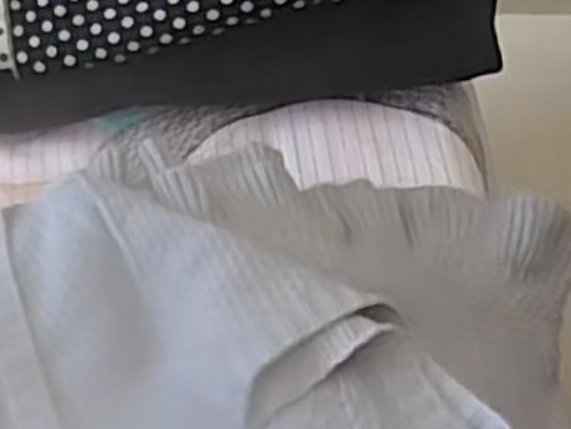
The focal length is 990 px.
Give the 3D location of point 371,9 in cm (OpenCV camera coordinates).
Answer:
(5.7, -13.8, 65.8)

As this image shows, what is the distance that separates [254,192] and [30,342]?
5.97 inches

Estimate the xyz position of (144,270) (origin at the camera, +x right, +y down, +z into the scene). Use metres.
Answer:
(-0.076, 0.030, 0.527)

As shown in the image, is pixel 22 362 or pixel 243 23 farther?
pixel 243 23

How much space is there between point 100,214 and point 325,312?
13.6cm

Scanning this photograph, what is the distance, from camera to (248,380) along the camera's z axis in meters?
0.487

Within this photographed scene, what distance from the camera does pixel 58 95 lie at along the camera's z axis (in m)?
0.655

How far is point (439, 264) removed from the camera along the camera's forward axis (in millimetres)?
618

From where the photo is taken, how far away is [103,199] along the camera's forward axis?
54.3 centimetres

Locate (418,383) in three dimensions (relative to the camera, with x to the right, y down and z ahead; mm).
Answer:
(66, 83, 507)

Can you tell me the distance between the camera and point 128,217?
1.765 feet

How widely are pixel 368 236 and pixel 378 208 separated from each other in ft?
0.097

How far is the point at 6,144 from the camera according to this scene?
2.258 ft

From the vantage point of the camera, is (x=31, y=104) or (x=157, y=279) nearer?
(x=157, y=279)

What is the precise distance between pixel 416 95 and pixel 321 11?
4.29 inches

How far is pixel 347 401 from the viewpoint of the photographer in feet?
1.634

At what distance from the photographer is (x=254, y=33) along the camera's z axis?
2.152ft

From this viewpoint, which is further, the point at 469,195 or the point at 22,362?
the point at 469,195

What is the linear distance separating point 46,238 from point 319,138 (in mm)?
221

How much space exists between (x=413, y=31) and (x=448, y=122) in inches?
2.99

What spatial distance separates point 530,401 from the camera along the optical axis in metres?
0.597
